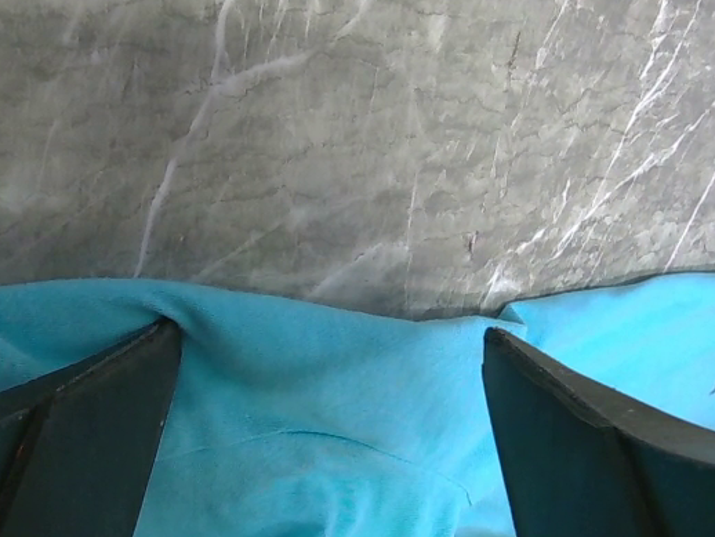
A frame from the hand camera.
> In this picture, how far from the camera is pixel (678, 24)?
24.8 cm.
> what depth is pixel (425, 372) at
It's roughly 19.3 cm from the lens.
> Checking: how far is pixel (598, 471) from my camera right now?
It's 8.0 cm away.
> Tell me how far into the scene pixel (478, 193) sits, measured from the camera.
Looks like 21.0 cm.
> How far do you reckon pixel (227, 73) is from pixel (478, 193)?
Close to 10.9 cm.
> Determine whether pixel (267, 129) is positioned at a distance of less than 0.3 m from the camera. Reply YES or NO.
YES.
